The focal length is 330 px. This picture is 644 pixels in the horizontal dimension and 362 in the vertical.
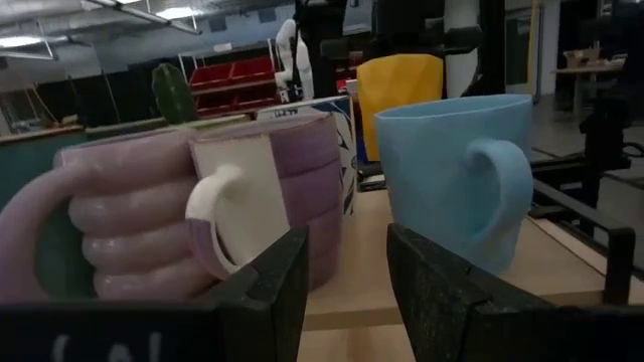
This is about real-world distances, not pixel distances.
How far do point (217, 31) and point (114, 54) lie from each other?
1282mm

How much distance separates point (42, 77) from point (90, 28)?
2.614ft

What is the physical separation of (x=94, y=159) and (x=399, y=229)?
0.539ft

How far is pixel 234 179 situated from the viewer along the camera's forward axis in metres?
0.158

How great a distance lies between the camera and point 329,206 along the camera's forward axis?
0.610 ft

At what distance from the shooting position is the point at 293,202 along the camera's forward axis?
170 millimetres

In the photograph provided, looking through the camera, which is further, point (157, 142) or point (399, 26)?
point (399, 26)

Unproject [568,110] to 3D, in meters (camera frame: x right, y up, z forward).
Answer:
(3.272, 0.993, 4.329)

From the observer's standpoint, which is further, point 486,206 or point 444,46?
point 444,46

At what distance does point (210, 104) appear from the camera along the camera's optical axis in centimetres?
307.1

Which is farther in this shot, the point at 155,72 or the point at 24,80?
the point at 24,80

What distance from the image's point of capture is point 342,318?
18.1 centimetres

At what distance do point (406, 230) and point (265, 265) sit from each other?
46 millimetres

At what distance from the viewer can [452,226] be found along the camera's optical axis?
0.570ft

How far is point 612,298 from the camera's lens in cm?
16.4

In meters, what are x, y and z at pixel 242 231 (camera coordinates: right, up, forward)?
(-0.044, -0.026, 0.175)

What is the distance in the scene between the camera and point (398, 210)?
19.9cm
